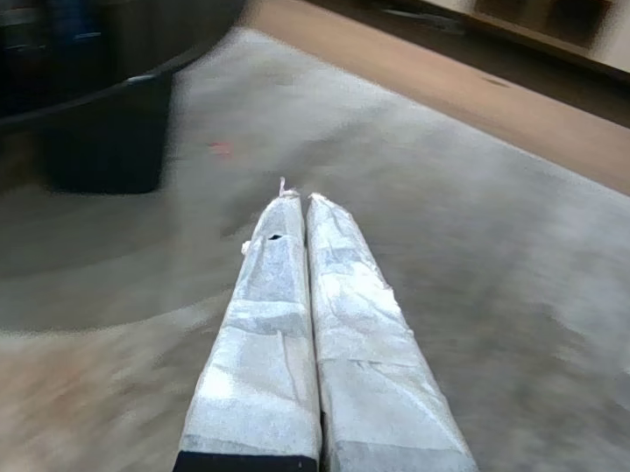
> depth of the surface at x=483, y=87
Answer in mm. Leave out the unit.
1590
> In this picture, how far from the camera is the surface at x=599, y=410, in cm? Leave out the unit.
88.4
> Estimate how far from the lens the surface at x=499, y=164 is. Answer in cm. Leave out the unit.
131.6
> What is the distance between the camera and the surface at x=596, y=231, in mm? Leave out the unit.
1187
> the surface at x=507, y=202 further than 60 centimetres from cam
yes
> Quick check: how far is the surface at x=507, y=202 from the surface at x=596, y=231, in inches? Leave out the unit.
6.8
